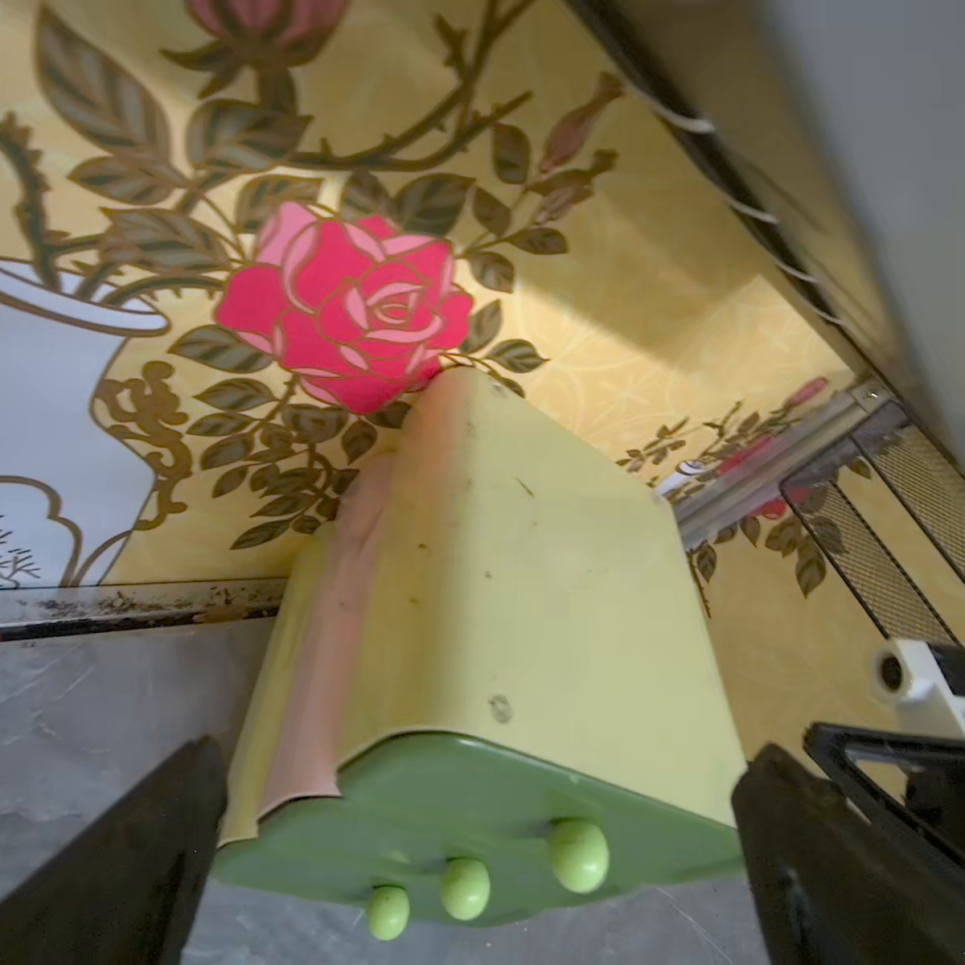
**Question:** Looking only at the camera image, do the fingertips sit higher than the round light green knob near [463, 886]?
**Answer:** yes

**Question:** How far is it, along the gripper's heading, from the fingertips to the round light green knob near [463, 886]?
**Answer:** 7.7 cm

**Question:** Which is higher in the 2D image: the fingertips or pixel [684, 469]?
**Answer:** pixel [684, 469]

